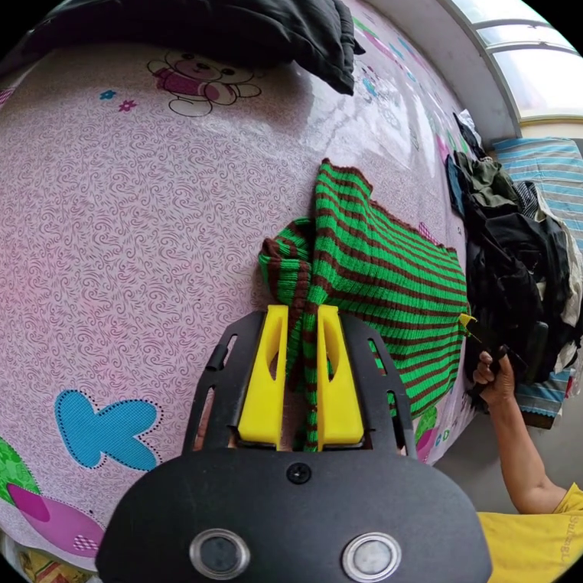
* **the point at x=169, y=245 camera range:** 6.1 inches
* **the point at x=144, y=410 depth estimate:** 5.5 inches
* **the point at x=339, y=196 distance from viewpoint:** 9.1 inches
